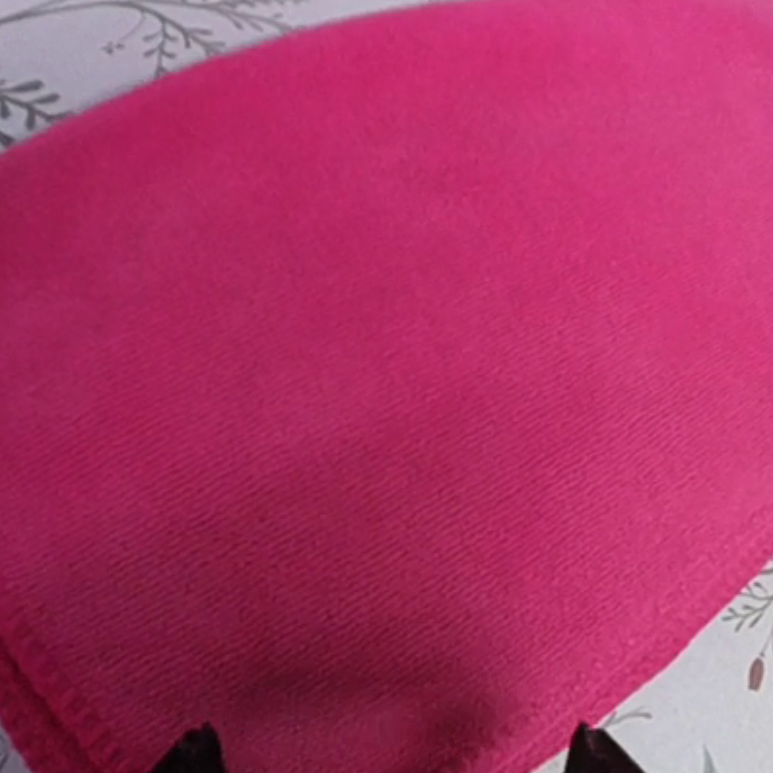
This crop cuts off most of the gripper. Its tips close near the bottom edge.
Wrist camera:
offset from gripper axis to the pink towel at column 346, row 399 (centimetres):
1 to the left, 4 up
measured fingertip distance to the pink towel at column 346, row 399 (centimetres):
6
